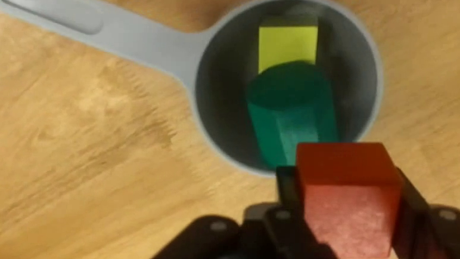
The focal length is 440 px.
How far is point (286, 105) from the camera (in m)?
0.185
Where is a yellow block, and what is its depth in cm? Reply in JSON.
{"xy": [287, 43], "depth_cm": 20.4}
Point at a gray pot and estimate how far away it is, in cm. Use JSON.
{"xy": [145, 41], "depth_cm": 17.9}
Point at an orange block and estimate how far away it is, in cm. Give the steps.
Location: (350, 221)
Endpoints: (302, 201), (401, 201)
Span in the image = 401 - 302 = 99 px
Actual span ≈ 3.3 cm
Distance = focal length × actual span / span in the image = 440 × 3.3 / 99 = 14.7 cm
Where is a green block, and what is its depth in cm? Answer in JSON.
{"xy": [292, 113], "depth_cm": 18.5}
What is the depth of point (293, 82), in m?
0.194
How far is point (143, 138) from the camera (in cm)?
26.1
